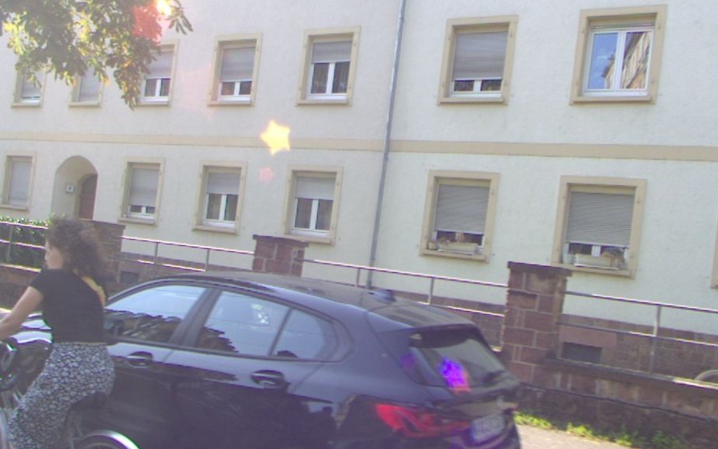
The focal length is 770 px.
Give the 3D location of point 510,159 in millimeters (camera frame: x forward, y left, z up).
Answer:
(15009, -2905, 1190)

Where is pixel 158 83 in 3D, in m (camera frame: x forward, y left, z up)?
(20.41, 5.35, 3.60)

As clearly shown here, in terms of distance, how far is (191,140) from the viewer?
19230mm

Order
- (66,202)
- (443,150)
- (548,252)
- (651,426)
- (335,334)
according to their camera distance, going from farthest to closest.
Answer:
(66,202) → (443,150) → (548,252) → (651,426) → (335,334)

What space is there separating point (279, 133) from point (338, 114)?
1.62 meters

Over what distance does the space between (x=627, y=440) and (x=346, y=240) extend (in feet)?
31.9

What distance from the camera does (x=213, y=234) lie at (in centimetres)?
1851

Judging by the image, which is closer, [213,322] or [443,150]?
[213,322]

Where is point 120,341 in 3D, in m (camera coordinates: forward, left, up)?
(3.47, 1.10, -0.52)

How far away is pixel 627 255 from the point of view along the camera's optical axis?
13729 millimetres

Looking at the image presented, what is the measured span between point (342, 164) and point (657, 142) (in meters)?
6.48

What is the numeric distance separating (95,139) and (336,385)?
61.7 feet

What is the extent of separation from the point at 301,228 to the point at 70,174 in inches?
325

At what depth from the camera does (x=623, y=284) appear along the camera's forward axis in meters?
13.7

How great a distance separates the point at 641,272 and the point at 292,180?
25.9 ft

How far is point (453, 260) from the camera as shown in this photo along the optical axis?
50.5 feet

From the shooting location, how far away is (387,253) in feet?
53.0

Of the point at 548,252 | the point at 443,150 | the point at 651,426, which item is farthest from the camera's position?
the point at 443,150

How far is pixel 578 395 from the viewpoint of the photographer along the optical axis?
795cm

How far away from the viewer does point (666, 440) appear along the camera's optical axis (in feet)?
24.3

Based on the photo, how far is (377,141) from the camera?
653 inches

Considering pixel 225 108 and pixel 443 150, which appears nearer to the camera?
pixel 443 150

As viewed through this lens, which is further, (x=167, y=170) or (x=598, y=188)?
(x=167, y=170)
